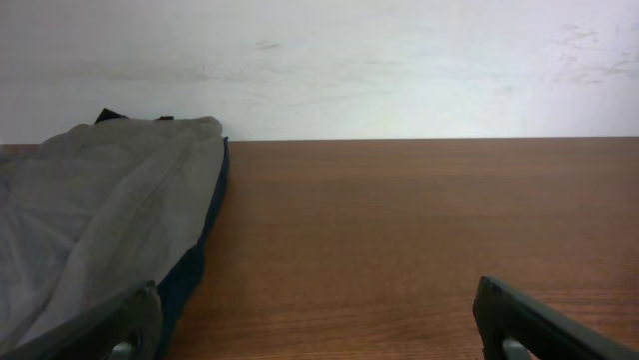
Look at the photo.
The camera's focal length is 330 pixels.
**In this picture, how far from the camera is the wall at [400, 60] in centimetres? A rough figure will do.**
57 cm, roughly.

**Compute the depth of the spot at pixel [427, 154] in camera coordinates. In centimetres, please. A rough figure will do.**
That's 58 cm.

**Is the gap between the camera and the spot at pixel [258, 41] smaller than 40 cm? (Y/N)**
N.

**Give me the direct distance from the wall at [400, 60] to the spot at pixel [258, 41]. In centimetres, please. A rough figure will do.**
Around 25 cm, point to point.

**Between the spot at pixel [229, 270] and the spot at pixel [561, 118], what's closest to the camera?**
It's the spot at pixel [229, 270].

